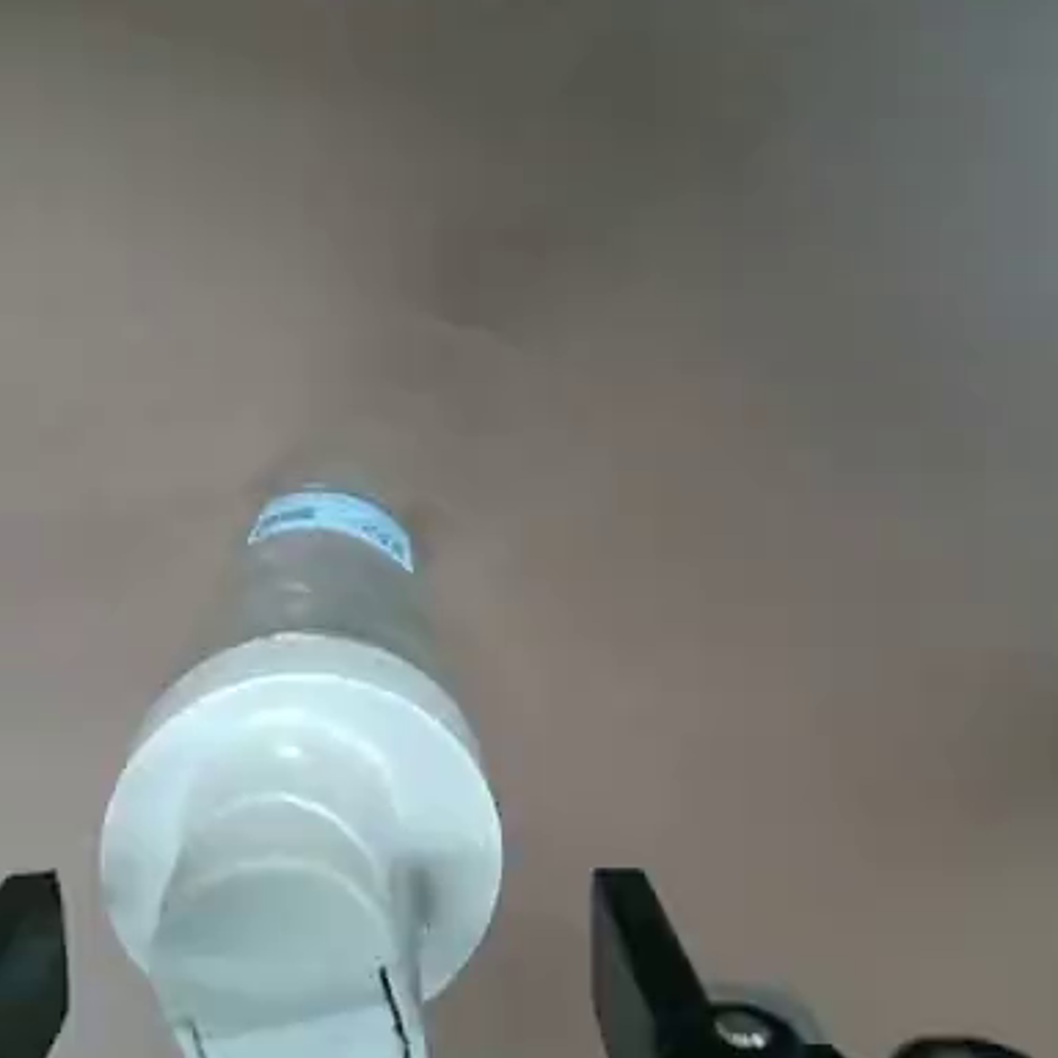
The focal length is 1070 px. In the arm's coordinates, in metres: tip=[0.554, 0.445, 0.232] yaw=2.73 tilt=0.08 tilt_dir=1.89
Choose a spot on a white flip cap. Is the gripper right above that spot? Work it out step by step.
White flip cap: at (304, 869)
Going straight down, the gripper lands at: (336, 893)
Gap right in the picture ≈ -0.003 m
Gap up in the picture ≈ 0.022 m
Picture right, in the arm's axes = (cos(yaw), sin(yaw)) = (cos(2.73), sin(2.73)) = (-0.916, 0.400)
Picture up, in the arm's axes = (-sin(yaw), cos(yaw)) = (-0.400, -0.916)
Move = gap right × picture right + gap up × picture up = -0.003 × (-0.916, 0.400) + 0.022 × (-0.400, -0.916) = (-0.006, -0.021) m
Target = tip + move = (0.554, 0.445) + (-0.006, -0.021) = (0.548, 0.424) m
Distance to move = √((-0.006)² + (-0.021)²) = 0.022 m
Lined up (within 0.02 m)? 0.022 ≥ 0.02, so no
